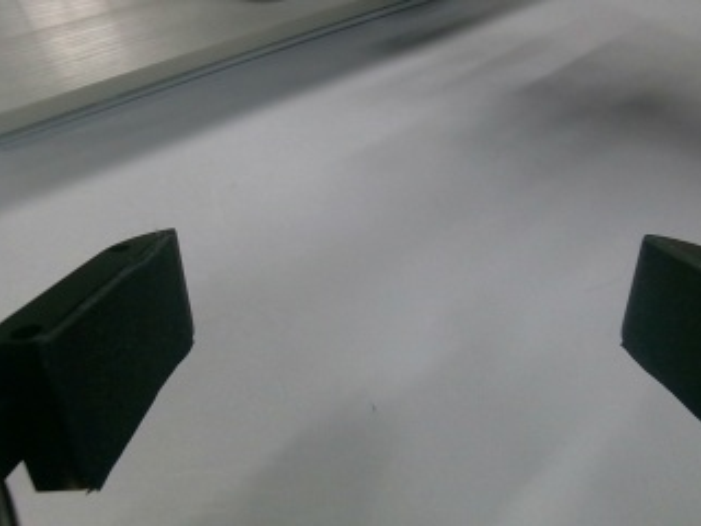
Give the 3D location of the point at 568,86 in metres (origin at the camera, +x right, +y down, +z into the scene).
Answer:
(0.125, -0.101, 0.264)

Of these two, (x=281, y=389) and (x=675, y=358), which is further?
(x=281, y=389)

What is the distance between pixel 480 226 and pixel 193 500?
0.14 meters

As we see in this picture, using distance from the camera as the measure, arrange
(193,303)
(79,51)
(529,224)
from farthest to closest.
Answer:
(79,51) → (529,224) → (193,303)

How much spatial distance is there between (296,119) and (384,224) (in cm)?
8.2

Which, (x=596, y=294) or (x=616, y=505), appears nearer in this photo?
(x=616, y=505)

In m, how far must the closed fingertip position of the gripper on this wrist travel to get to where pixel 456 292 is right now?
0.07

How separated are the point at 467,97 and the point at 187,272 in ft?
0.57

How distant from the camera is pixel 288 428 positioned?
0.470 feet

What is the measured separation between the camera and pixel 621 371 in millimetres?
155

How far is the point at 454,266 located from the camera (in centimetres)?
18.3

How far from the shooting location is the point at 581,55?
0.941ft

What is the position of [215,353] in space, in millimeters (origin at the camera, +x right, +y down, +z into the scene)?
(-44, 30, 159)

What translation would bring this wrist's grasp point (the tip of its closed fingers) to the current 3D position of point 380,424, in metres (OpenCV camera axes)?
(-0.007, 0.047, 0.033)

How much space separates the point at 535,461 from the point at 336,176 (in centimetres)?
13.8

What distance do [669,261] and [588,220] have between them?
127 mm

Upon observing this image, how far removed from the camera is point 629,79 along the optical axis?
0.887ft

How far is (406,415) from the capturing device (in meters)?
0.15

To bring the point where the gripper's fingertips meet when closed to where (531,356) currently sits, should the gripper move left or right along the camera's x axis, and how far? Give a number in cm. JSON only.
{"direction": "right", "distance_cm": 4.6}

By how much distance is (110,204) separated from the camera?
0.20 metres

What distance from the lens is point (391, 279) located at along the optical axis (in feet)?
0.58

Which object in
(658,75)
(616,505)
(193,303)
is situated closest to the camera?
(616,505)

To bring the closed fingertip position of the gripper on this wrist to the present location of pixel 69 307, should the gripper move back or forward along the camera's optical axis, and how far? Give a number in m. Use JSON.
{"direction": "back", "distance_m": 0.043}

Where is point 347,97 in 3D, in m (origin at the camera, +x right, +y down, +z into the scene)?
(-0.001, -0.088, 0.253)

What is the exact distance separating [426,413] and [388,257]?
0.06 meters

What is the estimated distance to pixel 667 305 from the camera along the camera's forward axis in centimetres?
8.2

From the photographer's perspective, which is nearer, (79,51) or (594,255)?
(594,255)
